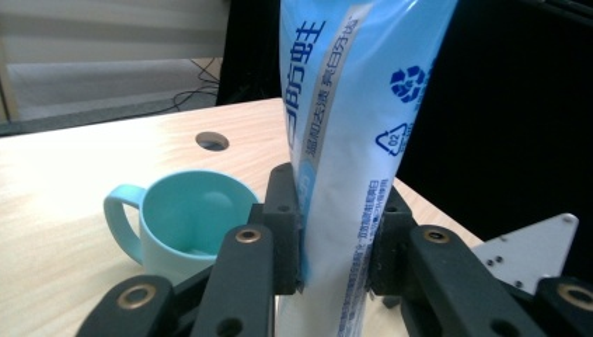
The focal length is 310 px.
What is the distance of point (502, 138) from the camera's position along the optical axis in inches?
33.36

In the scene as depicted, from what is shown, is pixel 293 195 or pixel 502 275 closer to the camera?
pixel 293 195

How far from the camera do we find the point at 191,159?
409 mm

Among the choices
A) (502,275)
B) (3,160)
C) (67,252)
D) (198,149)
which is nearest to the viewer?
(502,275)

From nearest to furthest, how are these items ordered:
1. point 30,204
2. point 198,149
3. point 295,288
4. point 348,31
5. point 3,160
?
point 348,31, point 295,288, point 30,204, point 3,160, point 198,149

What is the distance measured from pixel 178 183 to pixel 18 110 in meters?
1.495

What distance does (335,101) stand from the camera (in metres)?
0.065

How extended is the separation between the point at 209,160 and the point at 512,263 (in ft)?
1.154

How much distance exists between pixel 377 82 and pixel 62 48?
1522 mm

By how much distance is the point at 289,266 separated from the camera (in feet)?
0.262

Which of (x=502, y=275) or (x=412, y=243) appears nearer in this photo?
(x=412, y=243)

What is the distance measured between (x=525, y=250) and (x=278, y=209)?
0.240m

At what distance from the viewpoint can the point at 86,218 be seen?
0.961 ft

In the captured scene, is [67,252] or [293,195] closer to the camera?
[293,195]

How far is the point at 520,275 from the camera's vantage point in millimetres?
228

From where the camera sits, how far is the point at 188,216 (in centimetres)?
26.8

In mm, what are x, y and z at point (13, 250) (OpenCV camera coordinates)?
(-234, 68, 250)

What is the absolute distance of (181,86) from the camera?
188.2 centimetres

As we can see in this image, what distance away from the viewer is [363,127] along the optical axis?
0.214 feet

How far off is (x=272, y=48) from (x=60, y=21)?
802 millimetres

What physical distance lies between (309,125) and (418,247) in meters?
0.038

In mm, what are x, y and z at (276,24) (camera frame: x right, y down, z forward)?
(-83, -607, 1281)

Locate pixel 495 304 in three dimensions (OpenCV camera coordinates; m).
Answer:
(0.035, 0.024, 0.053)
